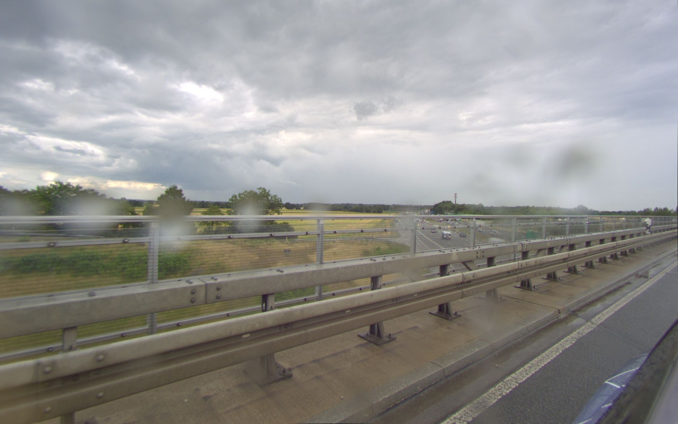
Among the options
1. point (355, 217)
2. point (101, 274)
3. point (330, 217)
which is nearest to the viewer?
point (330, 217)

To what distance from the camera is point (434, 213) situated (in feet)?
20.0

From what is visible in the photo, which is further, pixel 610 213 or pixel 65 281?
pixel 65 281

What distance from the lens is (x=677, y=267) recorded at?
9.46m

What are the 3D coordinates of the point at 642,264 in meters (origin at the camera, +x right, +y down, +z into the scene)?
(8.33, 1.47, 9.48)

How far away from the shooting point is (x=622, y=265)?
29.7 ft

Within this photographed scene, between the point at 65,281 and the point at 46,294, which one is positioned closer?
the point at 46,294

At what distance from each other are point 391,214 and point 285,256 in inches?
2455

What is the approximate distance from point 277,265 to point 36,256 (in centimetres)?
4474

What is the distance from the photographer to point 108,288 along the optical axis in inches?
1983

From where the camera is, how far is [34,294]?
4787 centimetres

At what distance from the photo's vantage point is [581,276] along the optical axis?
7.34 metres

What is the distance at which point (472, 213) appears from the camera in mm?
7043

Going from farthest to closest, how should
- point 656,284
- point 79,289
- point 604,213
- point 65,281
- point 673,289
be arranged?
point 65,281 → point 79,289 → point 604,213 → point 656,284 → point 673,289

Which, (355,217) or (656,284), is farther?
(656,284)

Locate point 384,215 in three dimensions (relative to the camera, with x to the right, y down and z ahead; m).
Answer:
(0.75, 0.10, 5.27)

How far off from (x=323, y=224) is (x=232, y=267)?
179 feet

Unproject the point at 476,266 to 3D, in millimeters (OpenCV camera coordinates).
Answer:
(2890, 1152, 7146)

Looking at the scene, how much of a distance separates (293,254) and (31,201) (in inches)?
2463

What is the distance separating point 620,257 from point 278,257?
57.4m

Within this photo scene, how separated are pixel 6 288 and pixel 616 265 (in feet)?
225

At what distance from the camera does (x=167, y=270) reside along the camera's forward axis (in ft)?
197

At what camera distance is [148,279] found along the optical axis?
5805cm
